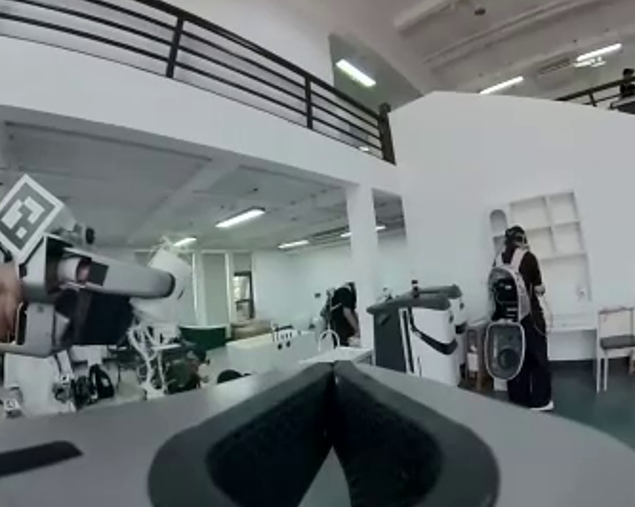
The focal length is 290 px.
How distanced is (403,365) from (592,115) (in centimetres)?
309.2

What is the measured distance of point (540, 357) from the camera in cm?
184.8

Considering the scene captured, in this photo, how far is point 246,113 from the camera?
6.953 ft

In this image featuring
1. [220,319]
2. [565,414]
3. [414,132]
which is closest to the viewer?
[565,414]

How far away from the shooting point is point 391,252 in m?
6.151

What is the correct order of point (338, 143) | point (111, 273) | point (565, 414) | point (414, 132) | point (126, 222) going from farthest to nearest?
point (126, 222)
point (414, 132)
point (338, 143)
point (565, 414)
point (111, 273)

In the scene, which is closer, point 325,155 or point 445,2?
point 325,155

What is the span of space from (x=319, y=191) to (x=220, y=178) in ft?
4.969

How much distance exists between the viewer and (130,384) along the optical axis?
4105 mm

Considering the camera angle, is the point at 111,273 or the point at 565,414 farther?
the point at 565,414

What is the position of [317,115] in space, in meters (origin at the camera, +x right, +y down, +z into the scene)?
(-0.013, -1.570, 3.041)

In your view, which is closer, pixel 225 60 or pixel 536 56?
pixel 225 60

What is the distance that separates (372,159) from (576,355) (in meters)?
3.146

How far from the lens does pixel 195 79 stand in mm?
2080

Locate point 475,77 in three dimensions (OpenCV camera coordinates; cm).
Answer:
(394.4, -436.5, 577.6)

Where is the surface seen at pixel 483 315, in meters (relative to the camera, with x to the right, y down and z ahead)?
(1.812, 0.715, 2.875)

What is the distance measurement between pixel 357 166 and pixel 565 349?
299.9 cm

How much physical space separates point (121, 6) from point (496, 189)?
155.31 inches

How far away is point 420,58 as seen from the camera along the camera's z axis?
17.095 feet

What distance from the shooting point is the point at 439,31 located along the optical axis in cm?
456.4

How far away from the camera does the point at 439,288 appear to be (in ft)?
9.959

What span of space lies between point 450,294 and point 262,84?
115.00 inches

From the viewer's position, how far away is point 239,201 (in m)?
4.037
